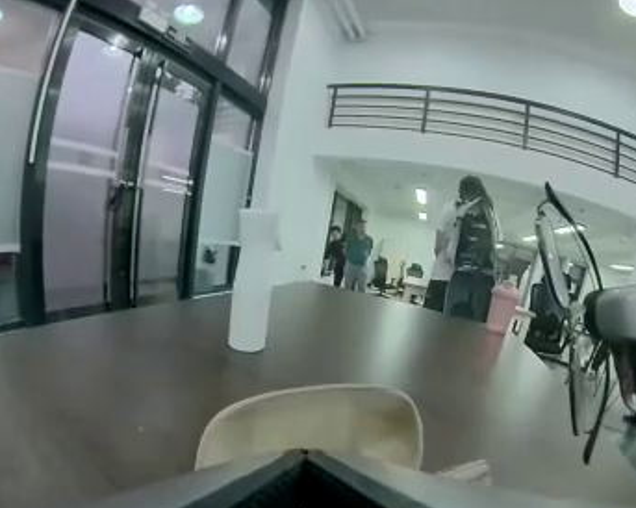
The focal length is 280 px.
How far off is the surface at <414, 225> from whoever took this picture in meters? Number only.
5.81
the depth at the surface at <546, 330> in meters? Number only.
2.58
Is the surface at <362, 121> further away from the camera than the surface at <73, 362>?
yes
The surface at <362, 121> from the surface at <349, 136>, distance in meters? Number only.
0.33
